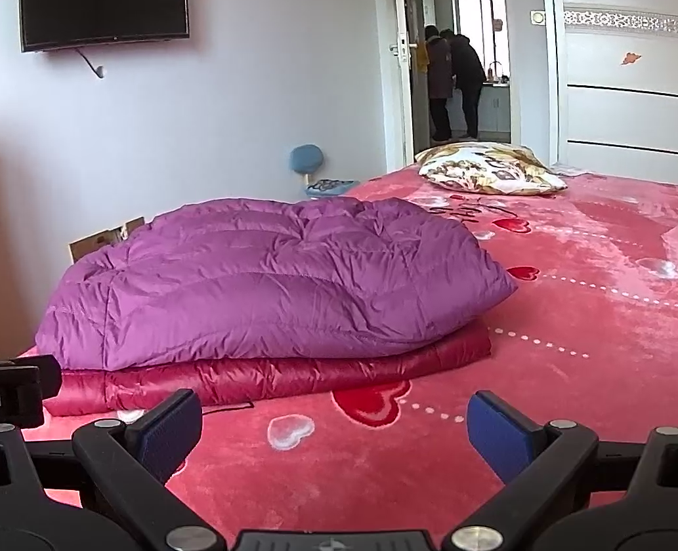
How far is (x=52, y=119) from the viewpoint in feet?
4.802

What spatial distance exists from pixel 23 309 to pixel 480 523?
186.0cm

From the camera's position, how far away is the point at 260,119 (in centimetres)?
232.0

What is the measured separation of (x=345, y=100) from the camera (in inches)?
111.17

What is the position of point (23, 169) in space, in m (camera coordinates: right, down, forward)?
(-1.114, -0.383, 1.411)

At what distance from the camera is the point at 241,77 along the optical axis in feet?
7.097

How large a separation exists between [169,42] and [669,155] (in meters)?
2.439

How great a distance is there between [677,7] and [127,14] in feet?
8.169

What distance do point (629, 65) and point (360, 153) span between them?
1723 mm

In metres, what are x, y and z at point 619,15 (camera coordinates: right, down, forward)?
(1.404, -1.348, 1.890)

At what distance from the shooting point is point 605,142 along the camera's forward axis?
7.226 feet

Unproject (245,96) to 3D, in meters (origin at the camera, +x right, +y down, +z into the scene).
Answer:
(-0.460, -0.873, 2.210)

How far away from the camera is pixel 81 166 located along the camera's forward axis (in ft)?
5.271

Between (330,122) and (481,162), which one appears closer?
(481,162)

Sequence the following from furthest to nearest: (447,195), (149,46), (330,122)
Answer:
(330,122)
(149,46)
(447,195)

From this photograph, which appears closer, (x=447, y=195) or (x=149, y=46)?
(x=447, y=195)

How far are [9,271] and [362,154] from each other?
221.6cm

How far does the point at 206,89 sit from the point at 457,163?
128.9 cm

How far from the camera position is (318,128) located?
2686mm

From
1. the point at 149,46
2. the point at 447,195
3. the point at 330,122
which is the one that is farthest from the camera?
the point at 330,122

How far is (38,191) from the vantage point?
1481mm

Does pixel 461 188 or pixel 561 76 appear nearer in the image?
pixel 461 188

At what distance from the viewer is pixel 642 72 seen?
1.937 m
